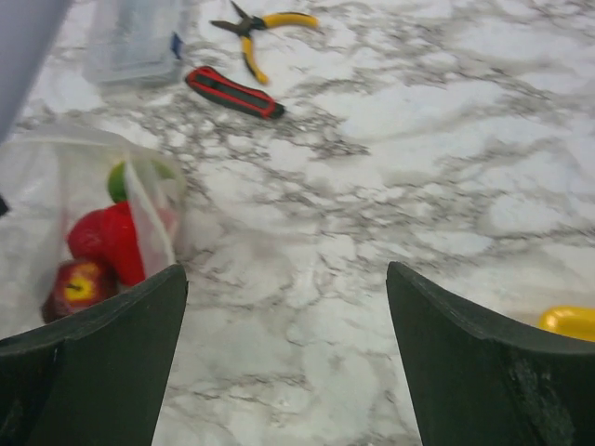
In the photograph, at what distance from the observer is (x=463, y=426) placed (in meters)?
0.08

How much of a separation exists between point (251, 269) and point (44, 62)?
1.673 feet

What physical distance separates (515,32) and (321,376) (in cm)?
45.6

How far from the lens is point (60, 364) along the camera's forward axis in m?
0.07

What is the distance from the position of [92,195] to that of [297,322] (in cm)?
33.2

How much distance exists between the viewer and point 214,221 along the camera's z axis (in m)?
0.45

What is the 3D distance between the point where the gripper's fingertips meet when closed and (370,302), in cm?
25.5

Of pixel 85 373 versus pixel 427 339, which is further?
pixel 427 339

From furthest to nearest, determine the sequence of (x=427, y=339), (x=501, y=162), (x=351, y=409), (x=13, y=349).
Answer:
(x=501, y=162), (x=351, y=409), (x=427, y=339), (x=13, y=349)

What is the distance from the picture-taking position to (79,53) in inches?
22.63

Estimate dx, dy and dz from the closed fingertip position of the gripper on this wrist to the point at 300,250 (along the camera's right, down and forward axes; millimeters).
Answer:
(7, 9, 265)

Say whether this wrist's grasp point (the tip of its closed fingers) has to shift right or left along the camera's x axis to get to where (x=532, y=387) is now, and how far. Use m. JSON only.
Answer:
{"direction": "right", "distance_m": 0.042}

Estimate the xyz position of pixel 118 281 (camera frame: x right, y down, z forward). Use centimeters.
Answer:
(-19.4, 6.0, 38.8)

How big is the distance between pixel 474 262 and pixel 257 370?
0.25 meters

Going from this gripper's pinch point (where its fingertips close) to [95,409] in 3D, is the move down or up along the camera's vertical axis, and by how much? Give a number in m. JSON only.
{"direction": "down", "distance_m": 0.023}

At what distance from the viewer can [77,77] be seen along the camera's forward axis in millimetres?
561

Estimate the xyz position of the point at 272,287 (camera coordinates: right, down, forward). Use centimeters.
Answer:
(-3.0, 7.0, 41.0)

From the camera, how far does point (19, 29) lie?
23.42 inches

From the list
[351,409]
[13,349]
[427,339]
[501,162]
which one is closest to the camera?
[13,349]

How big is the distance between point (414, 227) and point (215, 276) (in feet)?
0.76

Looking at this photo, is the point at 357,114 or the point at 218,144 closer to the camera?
the point at 357,114

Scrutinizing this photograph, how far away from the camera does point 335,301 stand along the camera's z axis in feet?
1.28

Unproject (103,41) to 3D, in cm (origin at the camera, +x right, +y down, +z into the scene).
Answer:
(-28.9, -27.1, 53.2)

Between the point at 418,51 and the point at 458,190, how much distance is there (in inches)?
7.44

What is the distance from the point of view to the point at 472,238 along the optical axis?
1.243 feet

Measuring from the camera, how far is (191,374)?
1.321 ft

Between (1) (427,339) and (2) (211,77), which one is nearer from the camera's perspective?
(1) (427,339)
